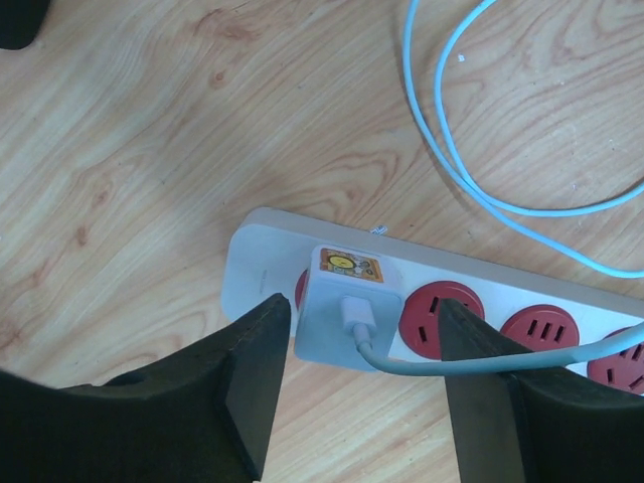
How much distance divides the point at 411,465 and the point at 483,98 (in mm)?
199

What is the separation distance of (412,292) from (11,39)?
0.18 meters

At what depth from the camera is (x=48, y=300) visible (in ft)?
0.72

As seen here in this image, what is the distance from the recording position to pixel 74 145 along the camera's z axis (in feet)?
0.65

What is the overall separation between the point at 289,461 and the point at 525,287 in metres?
0.16

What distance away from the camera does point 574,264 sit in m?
0.20

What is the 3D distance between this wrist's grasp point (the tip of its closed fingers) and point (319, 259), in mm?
21

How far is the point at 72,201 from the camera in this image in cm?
20.5

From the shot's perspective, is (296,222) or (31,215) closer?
(296,222)

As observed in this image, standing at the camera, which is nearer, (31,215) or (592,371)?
(592,371)

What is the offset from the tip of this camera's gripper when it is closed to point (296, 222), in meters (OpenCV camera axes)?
(-0.025, -0.028, 0.039)

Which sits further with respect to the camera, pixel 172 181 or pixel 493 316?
pixel 172 181

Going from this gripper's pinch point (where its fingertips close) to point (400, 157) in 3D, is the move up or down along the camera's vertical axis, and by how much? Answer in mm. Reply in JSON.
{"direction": "up", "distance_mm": 57}

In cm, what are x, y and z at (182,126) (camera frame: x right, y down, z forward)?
(-5.9, -4.9, 19.3)

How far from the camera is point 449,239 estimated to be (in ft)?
0.66

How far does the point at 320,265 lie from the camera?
14.5 cm

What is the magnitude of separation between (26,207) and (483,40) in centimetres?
21.3

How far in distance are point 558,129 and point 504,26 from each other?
0.164ft

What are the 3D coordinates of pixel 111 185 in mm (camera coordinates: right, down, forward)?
(-93, -25, 202)

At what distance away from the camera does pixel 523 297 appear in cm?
17.7

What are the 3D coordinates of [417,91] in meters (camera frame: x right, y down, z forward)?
(0.041, -0.064, 0.182)

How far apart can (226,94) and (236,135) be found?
17mm

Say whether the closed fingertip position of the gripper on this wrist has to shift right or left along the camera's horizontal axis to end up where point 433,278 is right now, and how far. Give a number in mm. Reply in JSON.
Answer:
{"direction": "right", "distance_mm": 31}

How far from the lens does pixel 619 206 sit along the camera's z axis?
7.50 inches

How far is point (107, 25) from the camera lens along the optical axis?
0.599ft
